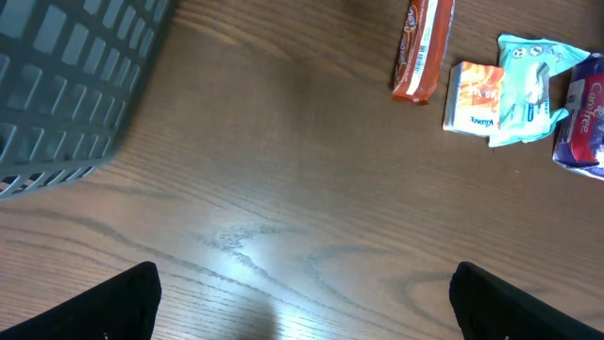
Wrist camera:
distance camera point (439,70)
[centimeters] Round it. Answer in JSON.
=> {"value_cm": 33}
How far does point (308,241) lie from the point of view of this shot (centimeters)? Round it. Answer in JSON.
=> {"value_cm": 35}
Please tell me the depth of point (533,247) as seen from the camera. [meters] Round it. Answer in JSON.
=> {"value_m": 0.37}
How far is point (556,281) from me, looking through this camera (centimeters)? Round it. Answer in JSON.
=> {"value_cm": 37}
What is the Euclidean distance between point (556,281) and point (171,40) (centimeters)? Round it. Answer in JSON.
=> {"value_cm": 54}
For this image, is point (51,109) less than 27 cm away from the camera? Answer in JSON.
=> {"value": true}
